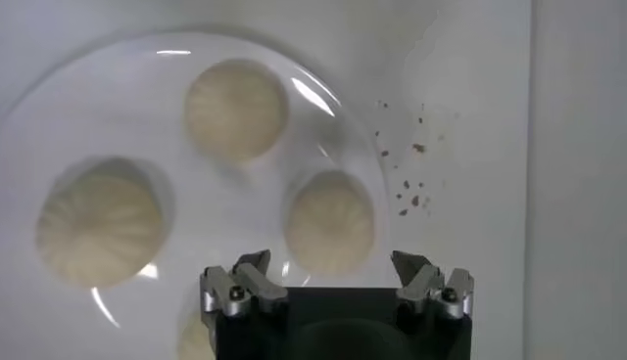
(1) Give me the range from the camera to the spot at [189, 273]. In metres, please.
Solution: The camera is 0.268 m from the spot at [189, 273].
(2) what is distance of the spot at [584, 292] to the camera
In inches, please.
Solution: 12.9 in or so.
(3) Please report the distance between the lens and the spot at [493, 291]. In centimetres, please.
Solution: Estimated at 35.8 cm.
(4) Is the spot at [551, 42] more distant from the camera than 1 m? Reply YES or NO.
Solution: NO
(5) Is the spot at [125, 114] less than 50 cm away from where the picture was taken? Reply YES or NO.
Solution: YES
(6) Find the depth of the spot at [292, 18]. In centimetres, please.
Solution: Close to 30.2 cm.
